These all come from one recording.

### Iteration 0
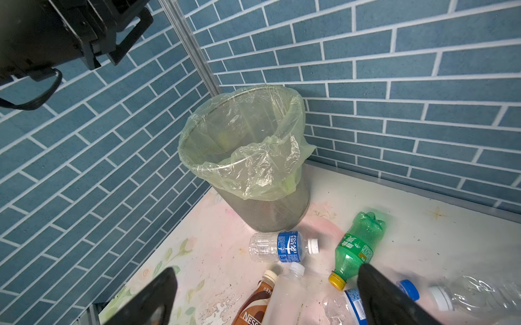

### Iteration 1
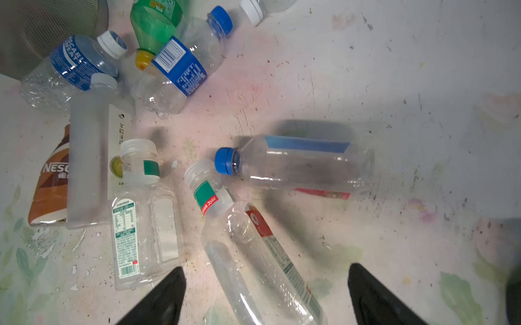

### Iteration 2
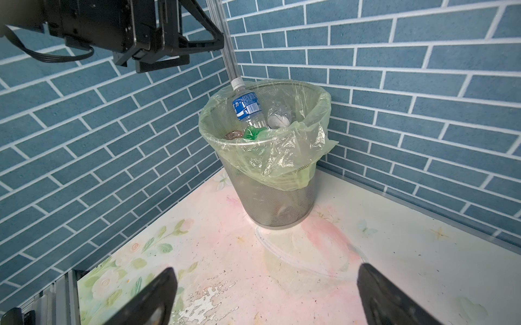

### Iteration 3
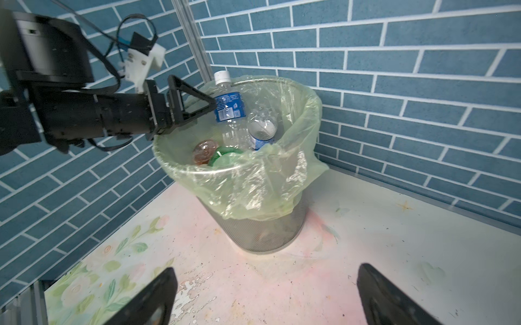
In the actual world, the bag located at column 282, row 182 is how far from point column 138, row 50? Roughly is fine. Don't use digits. twenty-nine centimetres
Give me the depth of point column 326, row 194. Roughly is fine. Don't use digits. fifty centimetres
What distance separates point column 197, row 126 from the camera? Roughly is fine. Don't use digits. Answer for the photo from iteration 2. sixty-seven centimetres
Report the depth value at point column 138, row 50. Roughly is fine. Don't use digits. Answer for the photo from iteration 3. twenty-eight centimetres
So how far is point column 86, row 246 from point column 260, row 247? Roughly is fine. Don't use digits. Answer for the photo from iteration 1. thirty centimetres
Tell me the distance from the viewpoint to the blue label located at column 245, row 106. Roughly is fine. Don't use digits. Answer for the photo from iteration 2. forty-four centimetres
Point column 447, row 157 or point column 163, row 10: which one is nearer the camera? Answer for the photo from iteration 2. point column 163, row 10
